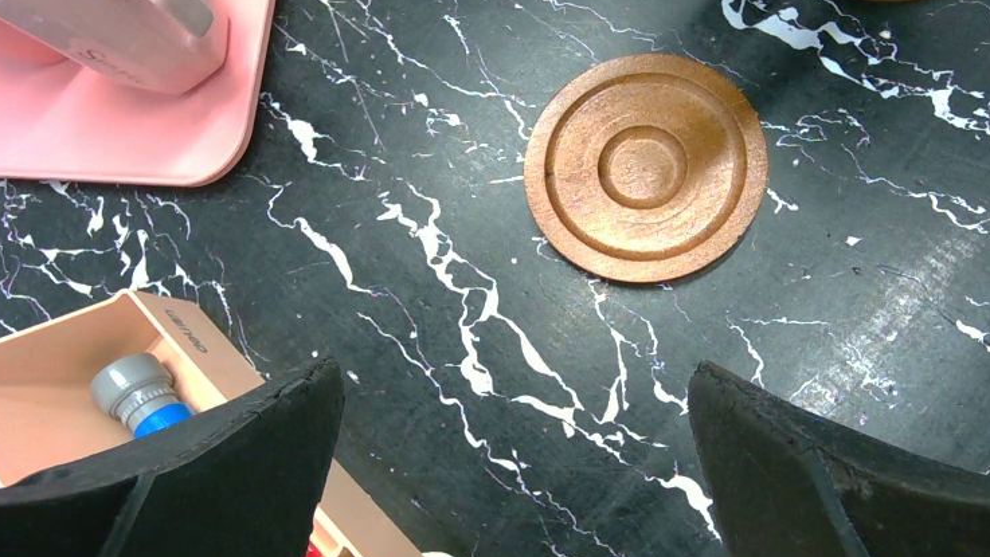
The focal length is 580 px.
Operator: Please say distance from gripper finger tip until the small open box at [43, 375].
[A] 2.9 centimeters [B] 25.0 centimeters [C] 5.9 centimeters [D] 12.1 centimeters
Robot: [B]
